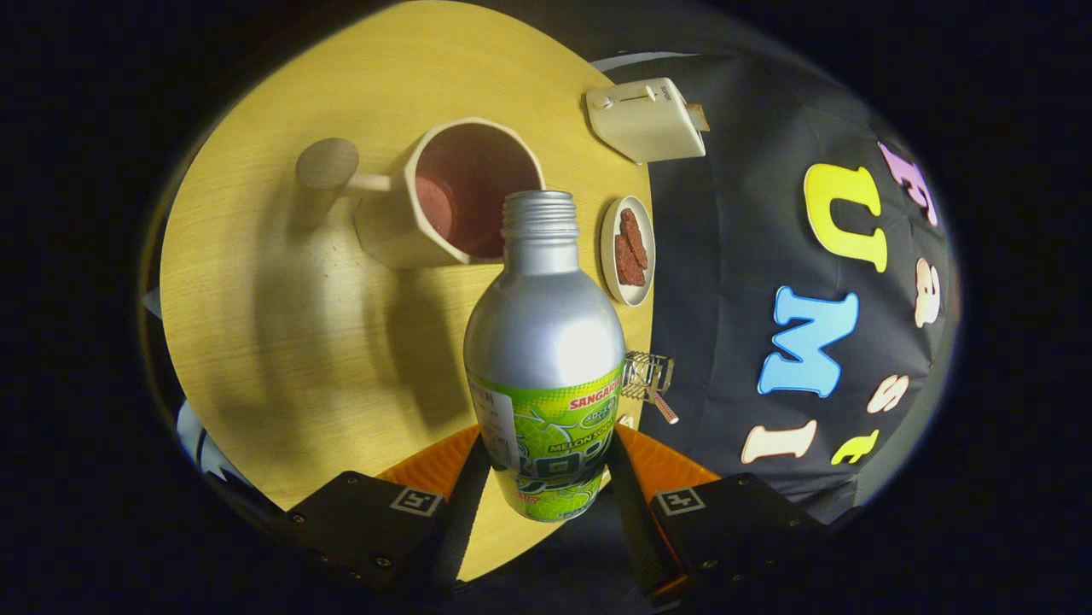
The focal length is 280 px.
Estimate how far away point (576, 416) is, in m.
0.091
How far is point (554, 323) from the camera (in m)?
0.084
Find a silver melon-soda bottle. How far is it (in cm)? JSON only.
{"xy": [543, 344], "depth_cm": 8.3}
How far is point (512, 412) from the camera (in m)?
0.090
